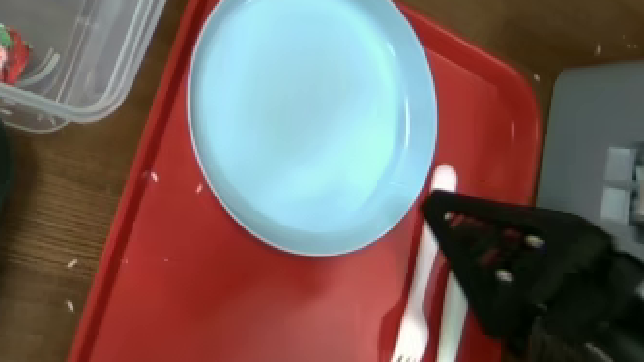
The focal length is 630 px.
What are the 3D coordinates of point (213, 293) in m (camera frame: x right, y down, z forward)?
(-0.065, 0.066, 0.375)

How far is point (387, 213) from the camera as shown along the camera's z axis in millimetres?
427

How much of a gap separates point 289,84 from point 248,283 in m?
0.127

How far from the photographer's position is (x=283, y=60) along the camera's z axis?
1.307 ft

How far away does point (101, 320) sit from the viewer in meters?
0.338

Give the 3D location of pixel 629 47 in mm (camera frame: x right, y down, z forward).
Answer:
(272, -121, 600)

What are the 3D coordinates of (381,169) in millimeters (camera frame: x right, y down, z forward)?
(39, -9, 439)

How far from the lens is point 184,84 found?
36.3 cm

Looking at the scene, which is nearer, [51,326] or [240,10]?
[51,326]

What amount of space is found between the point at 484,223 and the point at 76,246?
0.710 ft

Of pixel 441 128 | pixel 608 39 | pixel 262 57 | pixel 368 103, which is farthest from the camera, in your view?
pixel 608 39

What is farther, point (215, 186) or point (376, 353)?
point (376, 353)

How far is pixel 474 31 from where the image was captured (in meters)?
0.497

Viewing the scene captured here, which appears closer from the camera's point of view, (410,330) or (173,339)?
(173,339)

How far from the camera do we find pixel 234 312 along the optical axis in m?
0.382

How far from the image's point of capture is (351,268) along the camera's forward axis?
0.428m

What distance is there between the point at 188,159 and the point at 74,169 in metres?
0.067

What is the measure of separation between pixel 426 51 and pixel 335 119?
0.097 meters

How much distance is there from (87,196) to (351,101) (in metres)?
0.185

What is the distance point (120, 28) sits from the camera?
0.917 ft

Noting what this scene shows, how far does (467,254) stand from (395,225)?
0.106m

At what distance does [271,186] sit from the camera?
39.3 centimetres

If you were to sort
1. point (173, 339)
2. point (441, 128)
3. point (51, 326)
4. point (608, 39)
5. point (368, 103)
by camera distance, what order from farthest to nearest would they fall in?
point (608, 39) → point (441, 128) → point (368, 103) → point (173, 339) → point (51, 326)
